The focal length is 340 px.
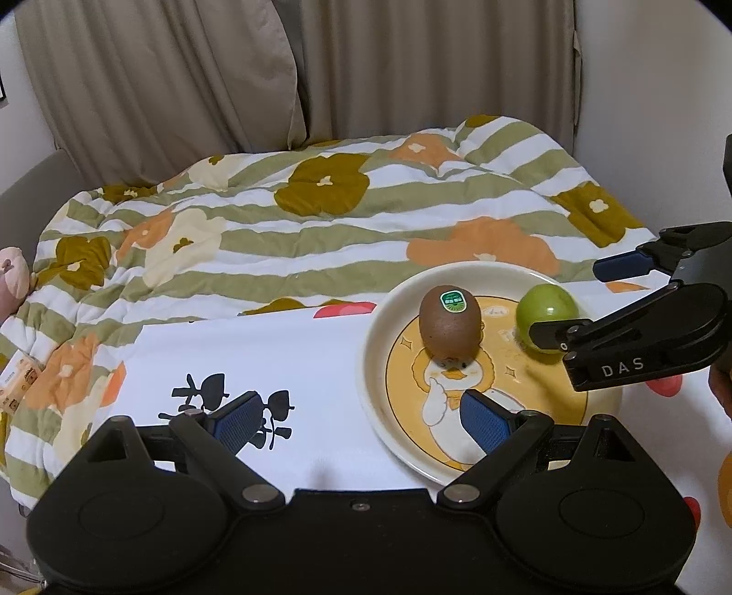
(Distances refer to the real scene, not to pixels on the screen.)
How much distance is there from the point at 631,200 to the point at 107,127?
1964 mm

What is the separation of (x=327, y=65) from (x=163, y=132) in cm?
68.4

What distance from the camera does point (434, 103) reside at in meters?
1.03

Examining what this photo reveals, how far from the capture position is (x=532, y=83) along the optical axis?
92.5 centimetres

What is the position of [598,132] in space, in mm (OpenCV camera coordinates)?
(843, -657, 852)

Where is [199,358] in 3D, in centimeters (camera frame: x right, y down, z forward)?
(-15.4, 3.9, 29.9)

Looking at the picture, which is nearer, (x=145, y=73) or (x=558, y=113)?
(x=145, y=73)

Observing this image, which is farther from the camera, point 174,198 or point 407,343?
point 174,198

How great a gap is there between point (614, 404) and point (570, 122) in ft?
4.23

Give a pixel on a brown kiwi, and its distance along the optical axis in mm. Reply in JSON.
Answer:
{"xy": [451, 322], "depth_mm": 238}

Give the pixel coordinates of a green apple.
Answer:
[544, 315]

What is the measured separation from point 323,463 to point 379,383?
2.76 inches

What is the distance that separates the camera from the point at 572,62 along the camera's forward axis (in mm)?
774

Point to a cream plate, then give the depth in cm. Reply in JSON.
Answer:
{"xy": [379, 380], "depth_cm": 24.3}

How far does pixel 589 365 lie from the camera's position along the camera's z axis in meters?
0.12

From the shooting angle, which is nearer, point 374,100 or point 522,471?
point 522,471

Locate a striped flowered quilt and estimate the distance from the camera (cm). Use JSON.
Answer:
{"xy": [320, 214], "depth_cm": 77.6}

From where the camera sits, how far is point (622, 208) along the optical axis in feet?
1.98

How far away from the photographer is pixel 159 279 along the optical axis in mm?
712

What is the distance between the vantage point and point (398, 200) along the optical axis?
0.71 m

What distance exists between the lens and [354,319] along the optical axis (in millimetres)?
310
